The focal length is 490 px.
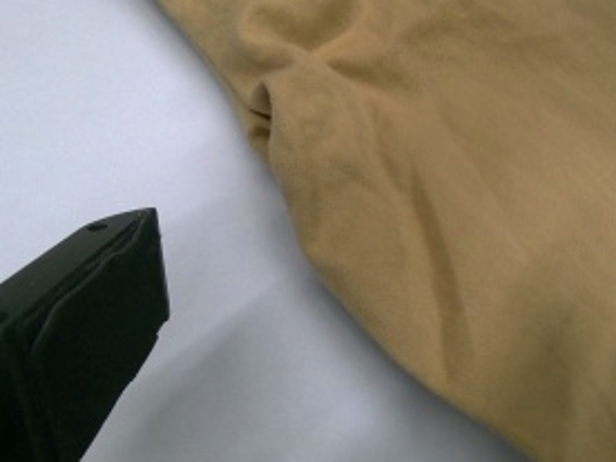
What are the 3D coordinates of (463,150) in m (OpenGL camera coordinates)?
(0.044, 0.023, -0.132)

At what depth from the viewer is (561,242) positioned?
0.378ft

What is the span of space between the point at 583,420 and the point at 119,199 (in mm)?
123

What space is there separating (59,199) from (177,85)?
48 millimetres

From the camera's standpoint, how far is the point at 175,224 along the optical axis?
0.132m

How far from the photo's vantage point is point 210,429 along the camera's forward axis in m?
0.109

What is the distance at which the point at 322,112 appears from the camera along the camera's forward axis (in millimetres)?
123

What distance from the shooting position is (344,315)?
113 millimetres

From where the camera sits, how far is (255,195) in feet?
0.446

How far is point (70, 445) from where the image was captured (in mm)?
67

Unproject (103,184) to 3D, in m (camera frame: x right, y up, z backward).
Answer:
(-0.054, 0.013, -0.137)

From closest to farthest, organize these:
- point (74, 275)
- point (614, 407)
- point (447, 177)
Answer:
1. point (74, 275)
2. point (614, 407)
3. point (447, 177)

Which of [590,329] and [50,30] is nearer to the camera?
[590,329]

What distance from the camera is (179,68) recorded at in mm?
157

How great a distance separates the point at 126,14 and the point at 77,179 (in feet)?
0.214

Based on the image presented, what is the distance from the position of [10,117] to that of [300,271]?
0.096 m

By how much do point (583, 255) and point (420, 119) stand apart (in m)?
0.058

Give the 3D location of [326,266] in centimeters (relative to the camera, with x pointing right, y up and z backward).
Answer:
(0.5, -0.8, -10.8)

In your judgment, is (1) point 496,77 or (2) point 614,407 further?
(1) point 496,77

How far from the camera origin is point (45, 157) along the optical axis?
0.141m

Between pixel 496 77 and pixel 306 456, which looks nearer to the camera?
pixel 306 456

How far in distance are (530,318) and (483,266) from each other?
1.5 centimetres

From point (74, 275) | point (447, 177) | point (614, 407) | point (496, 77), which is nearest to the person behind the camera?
point (74, 275)
